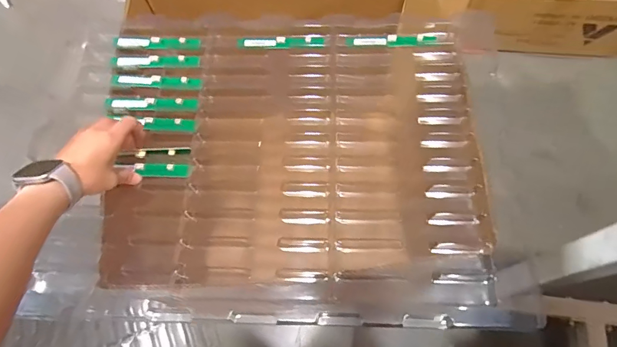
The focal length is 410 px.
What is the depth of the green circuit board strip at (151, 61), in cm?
63.6
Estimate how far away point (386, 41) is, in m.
0.63
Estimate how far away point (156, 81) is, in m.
0.62
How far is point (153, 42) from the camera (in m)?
0.65
